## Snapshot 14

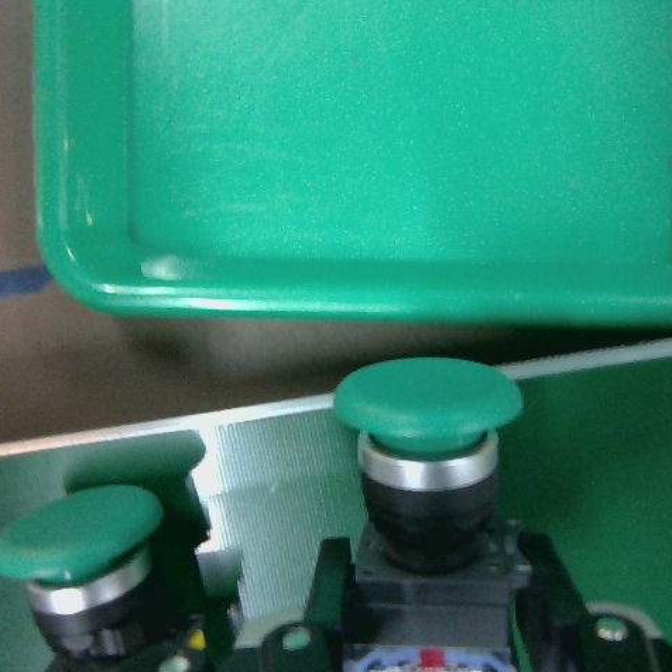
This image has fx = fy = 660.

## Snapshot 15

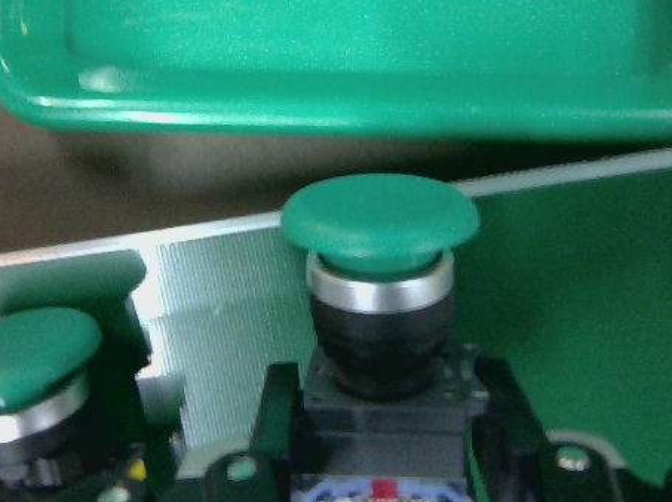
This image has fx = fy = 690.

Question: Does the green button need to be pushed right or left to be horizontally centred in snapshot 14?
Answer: right

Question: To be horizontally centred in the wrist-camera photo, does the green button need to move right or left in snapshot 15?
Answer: right

